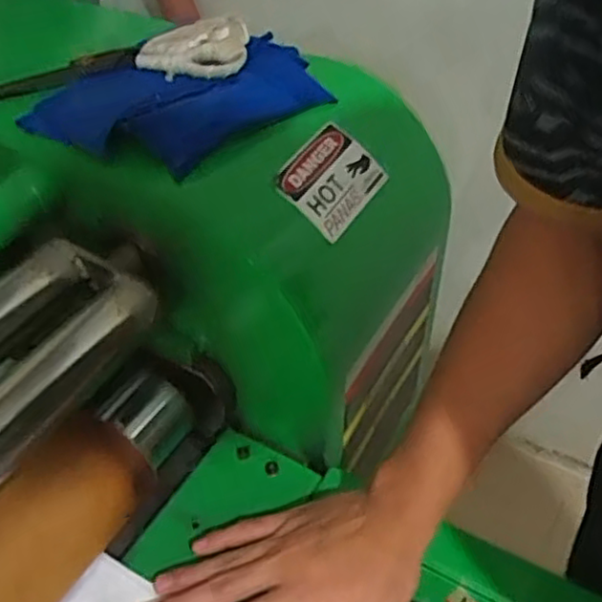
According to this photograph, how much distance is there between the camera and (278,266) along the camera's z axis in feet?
2.041

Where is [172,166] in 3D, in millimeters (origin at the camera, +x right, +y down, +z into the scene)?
(-98, -102, 531)

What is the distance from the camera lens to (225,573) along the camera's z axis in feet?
1.650

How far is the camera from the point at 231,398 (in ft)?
2.070

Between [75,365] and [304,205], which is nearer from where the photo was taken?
[75,365]

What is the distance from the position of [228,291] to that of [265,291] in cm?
3.5

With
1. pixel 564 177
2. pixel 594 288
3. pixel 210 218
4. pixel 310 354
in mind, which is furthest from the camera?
pixel 310 354

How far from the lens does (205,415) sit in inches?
24.48

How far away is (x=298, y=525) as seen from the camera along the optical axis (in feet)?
1.720

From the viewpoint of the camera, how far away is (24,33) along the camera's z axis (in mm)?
809

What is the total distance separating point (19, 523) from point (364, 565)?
244mm

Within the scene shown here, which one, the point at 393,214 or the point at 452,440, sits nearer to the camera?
the point at 452,440

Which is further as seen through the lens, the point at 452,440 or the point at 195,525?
the point at 195,525

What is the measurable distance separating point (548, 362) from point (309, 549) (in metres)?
0.212

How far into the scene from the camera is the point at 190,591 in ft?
1.652

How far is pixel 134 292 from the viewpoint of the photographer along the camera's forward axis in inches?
20.09

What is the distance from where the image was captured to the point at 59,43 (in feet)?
2.787

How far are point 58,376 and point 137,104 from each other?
0.225 m

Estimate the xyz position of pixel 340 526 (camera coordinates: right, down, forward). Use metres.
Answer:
(0.029, 0.163, 0.507)

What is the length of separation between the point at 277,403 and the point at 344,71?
31.7 centimetres

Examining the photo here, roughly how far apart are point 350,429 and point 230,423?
11.4cm

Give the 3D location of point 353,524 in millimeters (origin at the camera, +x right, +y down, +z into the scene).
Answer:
(38, 161, 504)

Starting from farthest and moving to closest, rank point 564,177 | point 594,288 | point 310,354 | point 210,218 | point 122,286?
point 310,354 > point 210,218 > point 122,286 > point 594,288 > point 564,177
